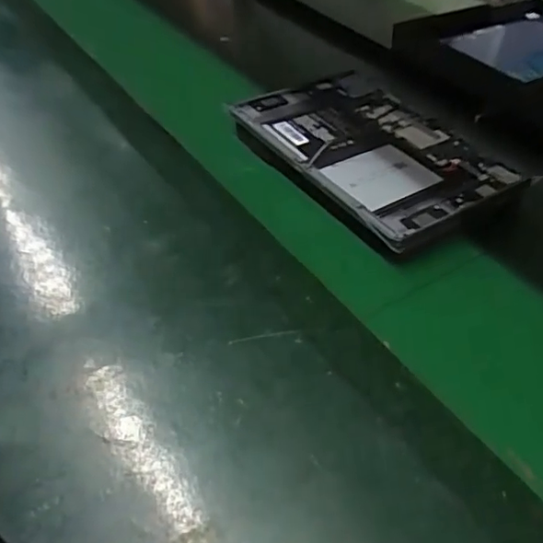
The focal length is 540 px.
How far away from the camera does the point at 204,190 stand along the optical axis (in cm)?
48.3

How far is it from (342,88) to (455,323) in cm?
32.9

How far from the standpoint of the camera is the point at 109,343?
14.50 inches

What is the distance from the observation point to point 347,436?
305 millimetres

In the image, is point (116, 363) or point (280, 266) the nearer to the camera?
point (116, 363)

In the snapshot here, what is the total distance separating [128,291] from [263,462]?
16.8cm

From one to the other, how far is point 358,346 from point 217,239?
0.147 meters

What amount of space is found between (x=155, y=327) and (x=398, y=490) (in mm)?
189

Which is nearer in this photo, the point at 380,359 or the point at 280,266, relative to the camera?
the point at 380,359

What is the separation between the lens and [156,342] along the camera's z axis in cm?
36.5

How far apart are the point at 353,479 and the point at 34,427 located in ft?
0.615

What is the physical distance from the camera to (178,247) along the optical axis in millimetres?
433

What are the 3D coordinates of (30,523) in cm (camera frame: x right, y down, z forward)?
(-12.2, 12.9, 28.9)

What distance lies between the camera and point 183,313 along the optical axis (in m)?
0.382

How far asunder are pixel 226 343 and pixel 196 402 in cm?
4.5

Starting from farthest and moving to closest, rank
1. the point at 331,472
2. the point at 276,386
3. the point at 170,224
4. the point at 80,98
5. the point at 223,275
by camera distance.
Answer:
the point at 80,98, the point at 170,224, the point at 223,275, the point at 276,386, the point at 331,472

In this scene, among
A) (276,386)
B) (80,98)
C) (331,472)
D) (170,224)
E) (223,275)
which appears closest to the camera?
(331,472)

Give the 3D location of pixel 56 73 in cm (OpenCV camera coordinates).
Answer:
(-24.4, -22.7, 67.9)

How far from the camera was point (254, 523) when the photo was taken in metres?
0.278

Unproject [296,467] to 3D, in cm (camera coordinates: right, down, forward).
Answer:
(1.4, 10.8, 29.5)

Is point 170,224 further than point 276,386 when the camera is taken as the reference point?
Yes

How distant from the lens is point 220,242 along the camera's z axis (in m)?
0.431

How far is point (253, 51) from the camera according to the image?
1080mm
